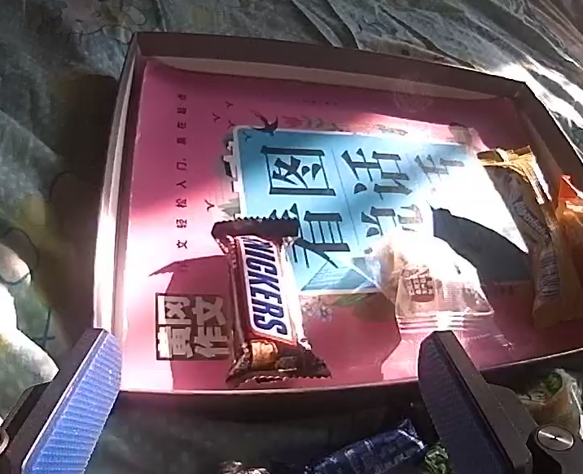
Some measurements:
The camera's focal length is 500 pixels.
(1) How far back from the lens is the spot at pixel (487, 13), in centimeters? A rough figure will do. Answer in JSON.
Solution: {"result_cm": 56}
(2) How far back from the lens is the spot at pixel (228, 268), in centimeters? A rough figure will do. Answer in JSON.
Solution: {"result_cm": 22}
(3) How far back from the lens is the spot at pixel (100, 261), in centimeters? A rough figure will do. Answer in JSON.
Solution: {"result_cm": 19}
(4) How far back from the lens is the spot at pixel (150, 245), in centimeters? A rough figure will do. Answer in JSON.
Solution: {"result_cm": 23}
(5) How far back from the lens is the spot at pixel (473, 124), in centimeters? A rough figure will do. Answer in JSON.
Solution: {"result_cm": 35}
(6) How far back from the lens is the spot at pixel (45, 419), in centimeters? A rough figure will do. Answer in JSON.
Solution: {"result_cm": 8}
